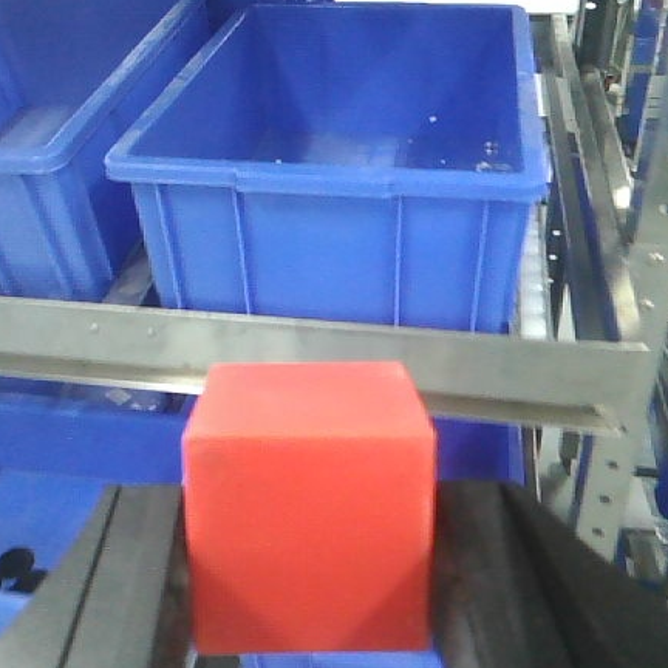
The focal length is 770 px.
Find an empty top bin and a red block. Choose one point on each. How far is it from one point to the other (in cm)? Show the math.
Empty top bin: at (339, 246), depth ~ 65.7 cm
Red block: at (308, 446), depth ~ 9.8 cm
Difference across the image ~ 9.1 cm
Depth difference = 65.7 - 9.8 = 55.9 cm
Distance = sqrt(difference across the image**2 + depth difference**2) = sqrt(9.1**2 + 55.9**2) = 56.6 cm
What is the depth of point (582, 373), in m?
0.688
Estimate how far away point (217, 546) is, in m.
0.104
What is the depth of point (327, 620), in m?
0.111
